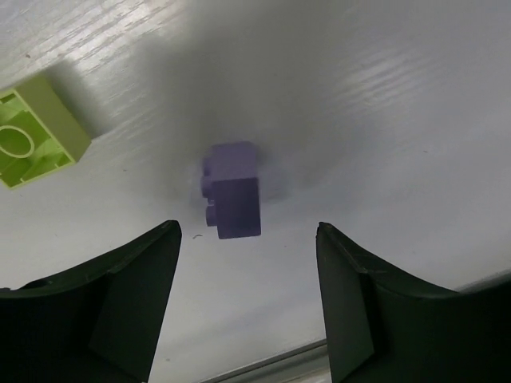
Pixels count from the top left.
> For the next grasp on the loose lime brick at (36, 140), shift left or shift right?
Looks like left.
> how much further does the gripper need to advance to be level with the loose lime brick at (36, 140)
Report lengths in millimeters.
Roughly 6 mm ahead of the tips.
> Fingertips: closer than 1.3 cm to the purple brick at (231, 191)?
No
